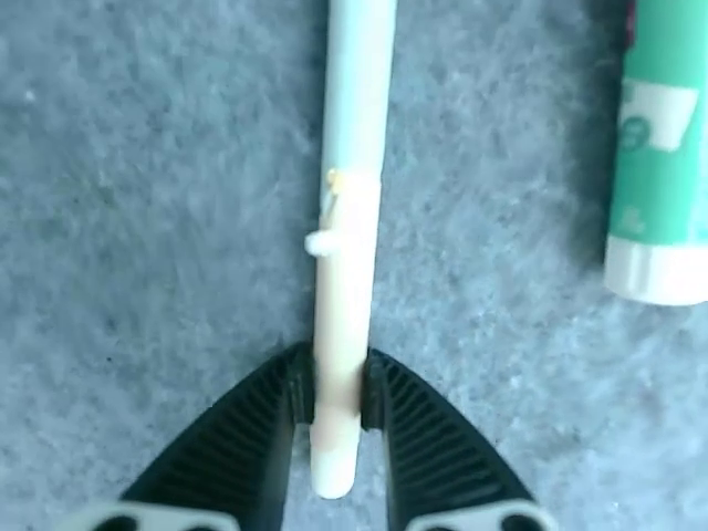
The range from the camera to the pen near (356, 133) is 10 cm.
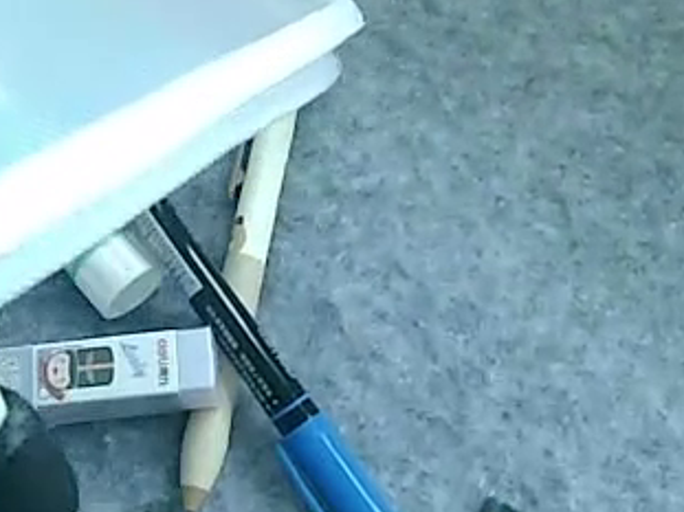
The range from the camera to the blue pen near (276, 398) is 24 cm.
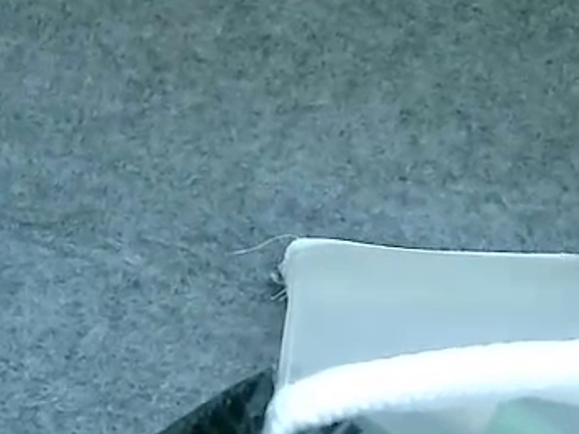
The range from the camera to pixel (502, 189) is 31 cm.
